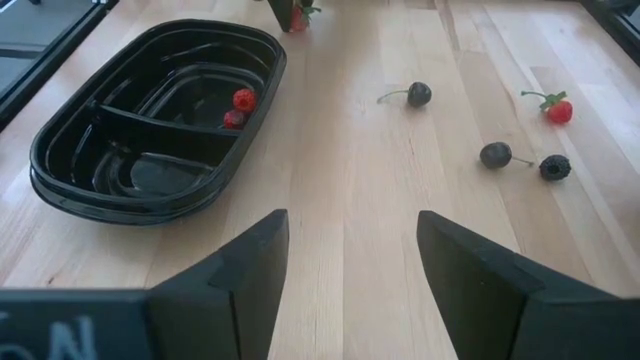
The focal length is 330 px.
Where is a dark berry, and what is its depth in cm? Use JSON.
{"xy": [554, 166], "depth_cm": 29.4}
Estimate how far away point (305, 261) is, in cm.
24.6
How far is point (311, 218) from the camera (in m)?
0.27
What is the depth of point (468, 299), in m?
0.07
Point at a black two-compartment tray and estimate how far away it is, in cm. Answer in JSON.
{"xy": [136, 151], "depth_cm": 28.5}
